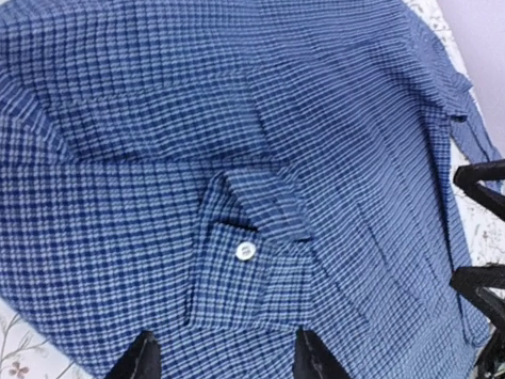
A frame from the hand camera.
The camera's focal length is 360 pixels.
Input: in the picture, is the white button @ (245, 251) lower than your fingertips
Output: no
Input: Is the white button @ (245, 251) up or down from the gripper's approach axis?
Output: down
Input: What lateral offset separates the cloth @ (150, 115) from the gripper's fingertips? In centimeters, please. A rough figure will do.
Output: 5 to the left
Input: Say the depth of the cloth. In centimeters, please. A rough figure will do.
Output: 25
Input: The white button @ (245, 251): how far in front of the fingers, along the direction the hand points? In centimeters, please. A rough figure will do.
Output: 13
